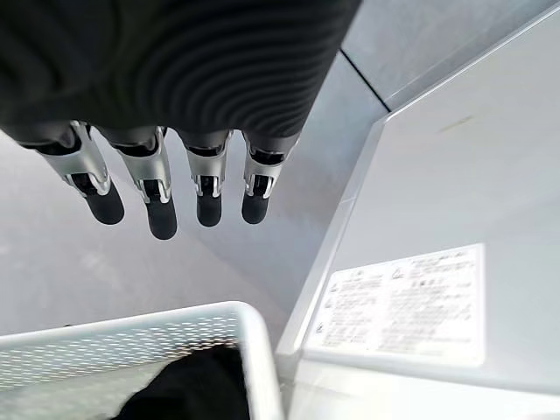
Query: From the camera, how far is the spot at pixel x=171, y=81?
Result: ~5.1 cm
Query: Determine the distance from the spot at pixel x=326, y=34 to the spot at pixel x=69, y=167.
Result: ~9.0 cm
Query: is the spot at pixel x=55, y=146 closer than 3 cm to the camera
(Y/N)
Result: N
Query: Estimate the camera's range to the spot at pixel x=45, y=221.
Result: ~52.9 cm
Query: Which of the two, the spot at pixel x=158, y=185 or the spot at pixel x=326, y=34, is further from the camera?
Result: the spot at pixel x=158, y=185
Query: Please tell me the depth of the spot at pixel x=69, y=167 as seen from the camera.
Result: ~9.3 cm
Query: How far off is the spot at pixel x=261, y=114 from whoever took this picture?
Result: ~6.1 cm
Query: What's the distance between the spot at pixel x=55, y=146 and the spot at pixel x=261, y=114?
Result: ~5.9 cm
